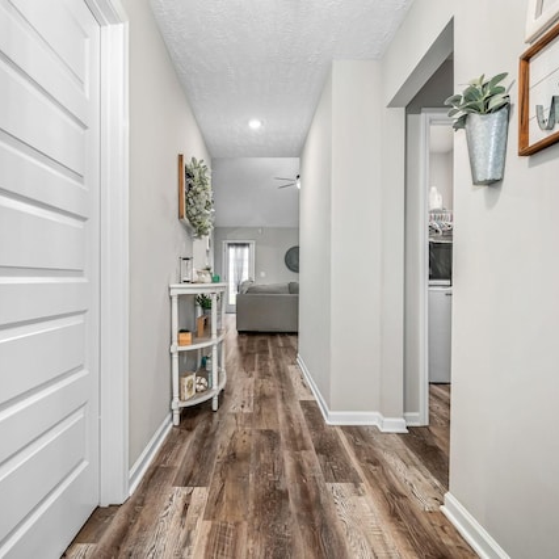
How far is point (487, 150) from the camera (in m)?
1.32
